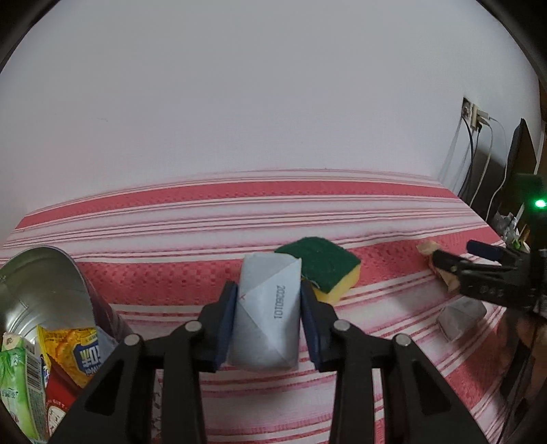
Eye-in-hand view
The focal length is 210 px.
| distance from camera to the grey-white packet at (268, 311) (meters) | 0.094 |
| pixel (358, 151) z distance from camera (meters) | 0.412 |
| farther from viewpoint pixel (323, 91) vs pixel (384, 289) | pixel (323, 91) |
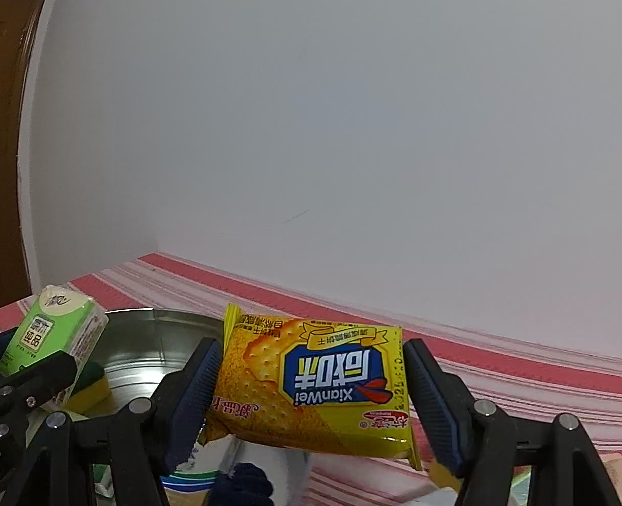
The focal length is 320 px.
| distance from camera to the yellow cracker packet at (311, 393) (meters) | 0.100 |
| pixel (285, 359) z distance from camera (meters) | 0.111 |
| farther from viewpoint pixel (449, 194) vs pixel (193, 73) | pixel (193, 73) |
